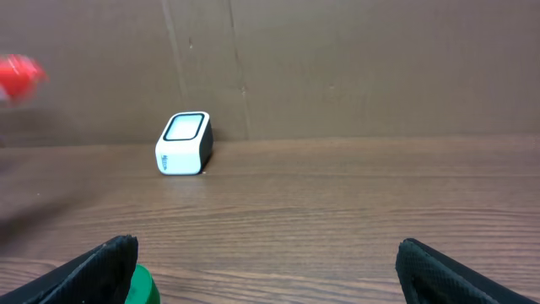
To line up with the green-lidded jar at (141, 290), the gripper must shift left.
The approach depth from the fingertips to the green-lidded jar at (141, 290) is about 3 inches.
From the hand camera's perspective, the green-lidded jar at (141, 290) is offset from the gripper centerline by 4 inches down.
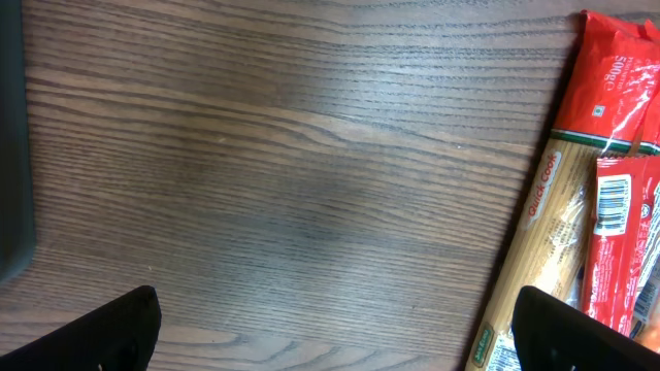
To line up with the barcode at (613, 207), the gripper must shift right.
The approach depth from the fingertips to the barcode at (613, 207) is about 3 inches.
